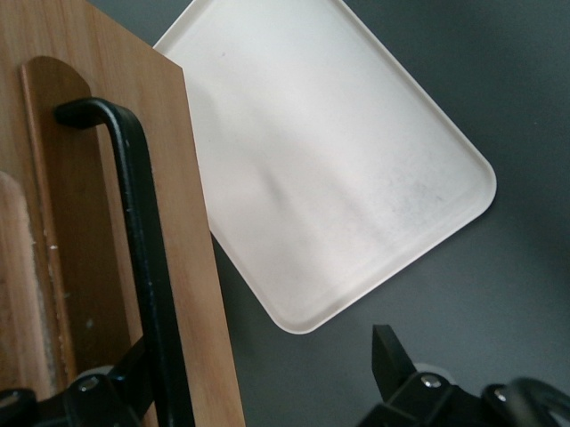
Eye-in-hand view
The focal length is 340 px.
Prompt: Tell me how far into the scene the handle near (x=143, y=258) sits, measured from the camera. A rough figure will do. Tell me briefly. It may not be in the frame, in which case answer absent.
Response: Depth: 0.12m.

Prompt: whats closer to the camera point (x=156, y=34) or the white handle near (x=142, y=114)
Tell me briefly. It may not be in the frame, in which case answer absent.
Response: absent

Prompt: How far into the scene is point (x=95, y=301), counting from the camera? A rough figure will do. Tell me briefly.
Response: That's 0.14m.

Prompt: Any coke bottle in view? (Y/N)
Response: N.

